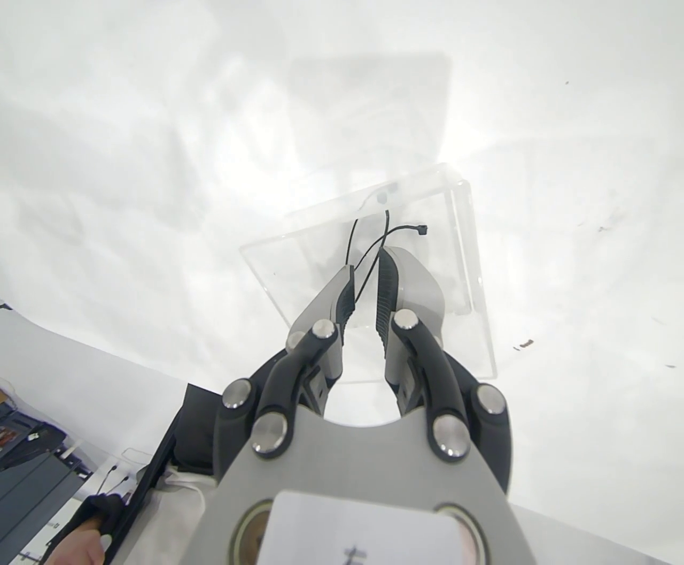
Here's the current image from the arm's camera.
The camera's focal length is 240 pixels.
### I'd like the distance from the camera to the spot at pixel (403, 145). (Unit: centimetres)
10.8 cm.

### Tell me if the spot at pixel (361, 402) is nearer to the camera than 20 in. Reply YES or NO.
YES.

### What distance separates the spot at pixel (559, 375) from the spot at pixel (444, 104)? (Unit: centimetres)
17.7 cm.

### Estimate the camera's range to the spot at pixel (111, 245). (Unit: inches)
7.0 in.

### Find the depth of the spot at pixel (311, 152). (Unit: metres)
0.117 m.

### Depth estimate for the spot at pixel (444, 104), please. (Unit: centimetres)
9.8 cm.

